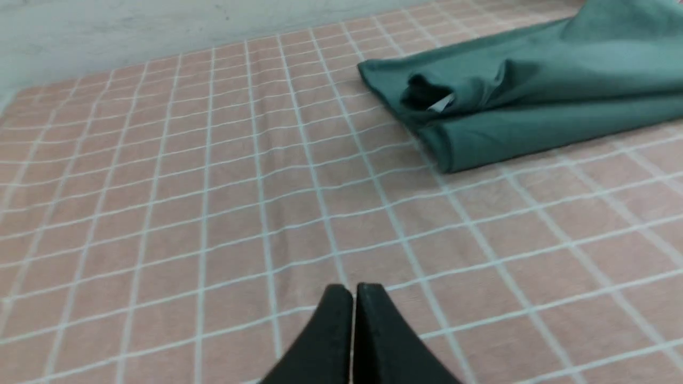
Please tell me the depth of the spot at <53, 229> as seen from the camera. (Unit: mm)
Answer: 423 mm
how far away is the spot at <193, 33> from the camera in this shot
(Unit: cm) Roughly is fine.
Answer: 72 cm
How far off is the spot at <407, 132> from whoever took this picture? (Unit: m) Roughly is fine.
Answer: 0.46 m
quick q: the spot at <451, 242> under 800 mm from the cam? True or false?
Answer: true
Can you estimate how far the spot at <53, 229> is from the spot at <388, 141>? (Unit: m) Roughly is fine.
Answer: 0.31 m
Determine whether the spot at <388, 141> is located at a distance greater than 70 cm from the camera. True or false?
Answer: false
